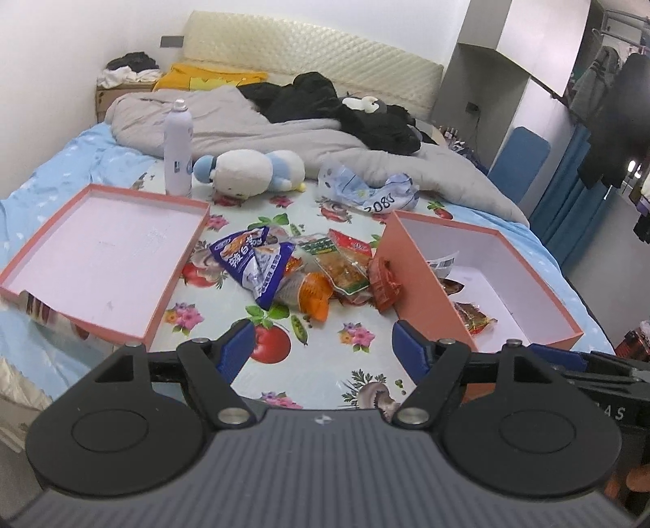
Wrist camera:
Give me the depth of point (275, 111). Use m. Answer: 1.046 m
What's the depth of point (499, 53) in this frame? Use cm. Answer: 137.1 cm
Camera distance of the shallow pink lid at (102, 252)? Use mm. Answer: 438 mm
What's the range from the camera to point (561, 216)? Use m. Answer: 1.960 m
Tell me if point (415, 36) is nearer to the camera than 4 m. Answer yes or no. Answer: Yes
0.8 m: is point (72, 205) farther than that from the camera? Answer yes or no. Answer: No
